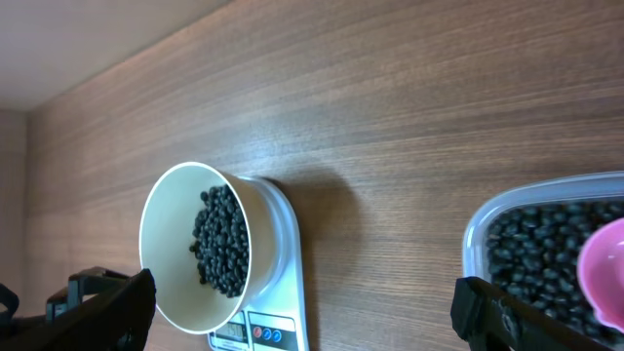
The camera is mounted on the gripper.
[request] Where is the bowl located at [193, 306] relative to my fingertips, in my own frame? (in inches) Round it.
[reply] 5 inches to the left, 8 inches down, 7 inches forward
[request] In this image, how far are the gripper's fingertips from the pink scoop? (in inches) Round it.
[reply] 8 inches
